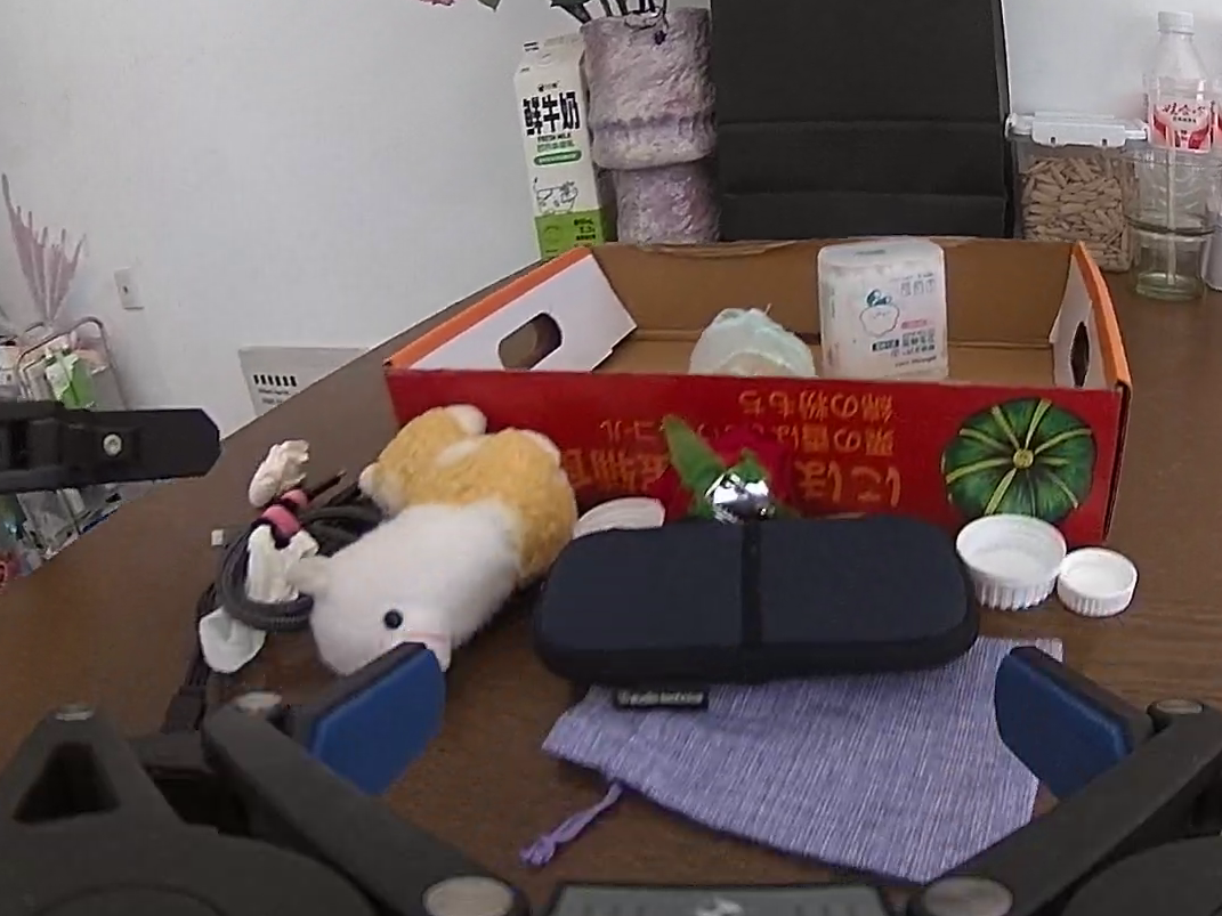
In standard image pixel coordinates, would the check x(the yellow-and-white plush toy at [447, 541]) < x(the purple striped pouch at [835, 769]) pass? yes
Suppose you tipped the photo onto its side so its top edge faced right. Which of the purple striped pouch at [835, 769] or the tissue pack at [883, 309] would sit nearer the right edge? the tissue pack
